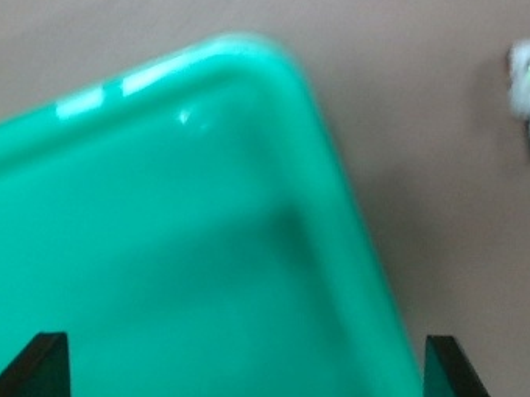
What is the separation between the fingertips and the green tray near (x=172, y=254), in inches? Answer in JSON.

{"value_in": 6.9}

